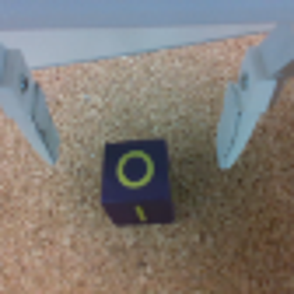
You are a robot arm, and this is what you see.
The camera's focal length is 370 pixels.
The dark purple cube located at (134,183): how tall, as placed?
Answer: 1.4 inches
